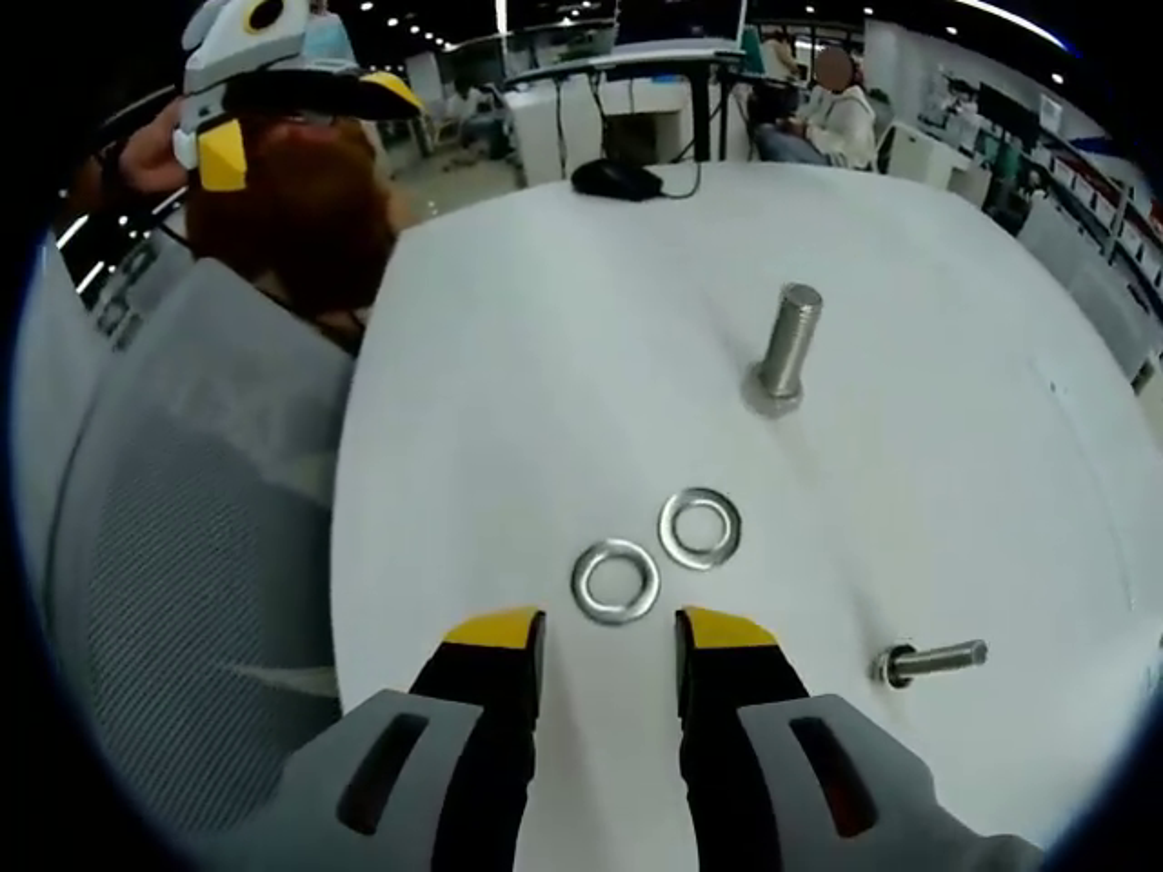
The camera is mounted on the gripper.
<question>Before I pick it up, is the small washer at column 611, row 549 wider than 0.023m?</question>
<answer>Yes</answer>
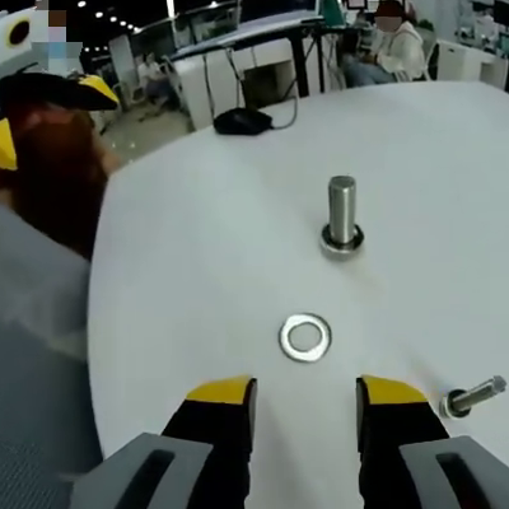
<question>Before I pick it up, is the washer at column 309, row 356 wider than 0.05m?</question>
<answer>No</answer>
